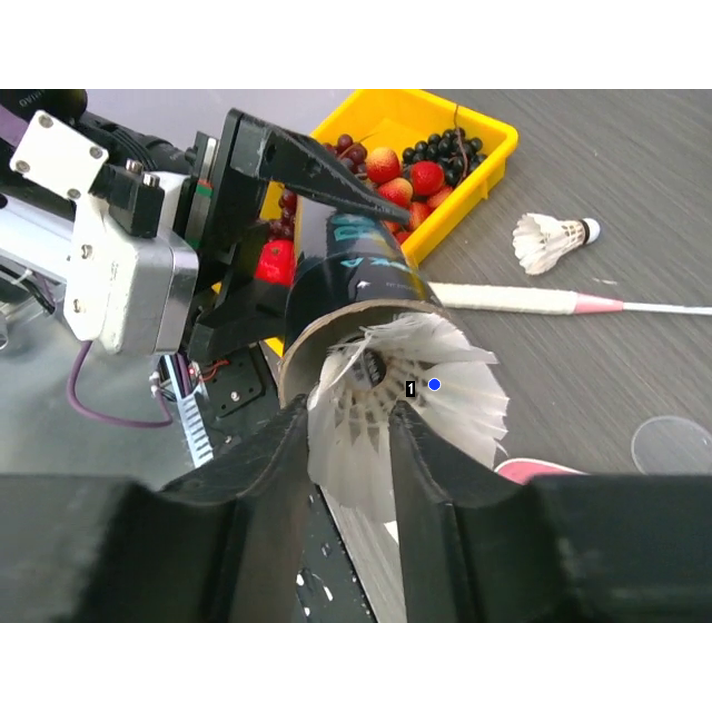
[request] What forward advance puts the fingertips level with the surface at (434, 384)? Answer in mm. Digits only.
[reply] 7
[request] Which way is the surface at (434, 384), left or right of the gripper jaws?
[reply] right
